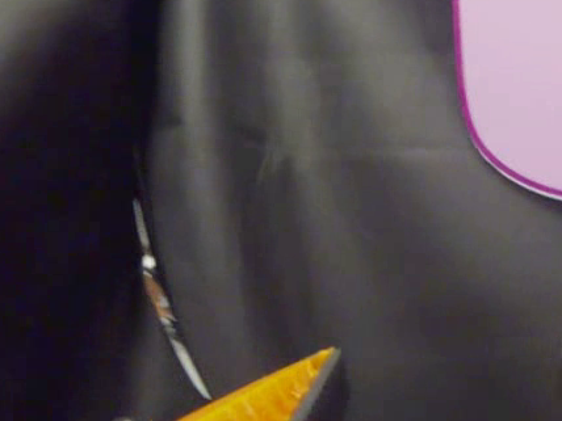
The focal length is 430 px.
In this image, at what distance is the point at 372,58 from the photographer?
0.296m

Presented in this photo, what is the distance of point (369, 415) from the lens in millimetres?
345

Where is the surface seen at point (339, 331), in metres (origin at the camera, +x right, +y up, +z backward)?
(0.042, -0.113, -0.341)

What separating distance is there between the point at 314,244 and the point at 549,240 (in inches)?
7.07

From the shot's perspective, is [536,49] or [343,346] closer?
[536,49]

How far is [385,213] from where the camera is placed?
31.3cm

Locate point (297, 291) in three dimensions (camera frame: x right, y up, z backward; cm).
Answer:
(1.0, -7.5, -35.0)

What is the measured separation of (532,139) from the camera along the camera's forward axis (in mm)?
258

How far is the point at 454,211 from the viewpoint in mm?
292

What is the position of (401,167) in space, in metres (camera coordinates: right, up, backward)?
(0.087, 0.036, -0.303)

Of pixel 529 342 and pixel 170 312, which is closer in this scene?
pixel 529 342

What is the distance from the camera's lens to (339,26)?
0.299 m

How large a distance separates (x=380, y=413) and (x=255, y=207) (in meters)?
0.230

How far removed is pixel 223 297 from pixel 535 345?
0.845 feet

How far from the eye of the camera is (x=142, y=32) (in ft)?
1.031

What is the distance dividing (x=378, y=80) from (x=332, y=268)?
0.168 meters

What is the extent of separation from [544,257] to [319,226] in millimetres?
173

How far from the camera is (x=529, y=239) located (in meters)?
0.272

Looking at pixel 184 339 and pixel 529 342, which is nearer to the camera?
pixel 529 342

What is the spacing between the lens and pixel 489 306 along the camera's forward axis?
0.292 m

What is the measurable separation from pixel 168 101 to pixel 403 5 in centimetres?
20.3
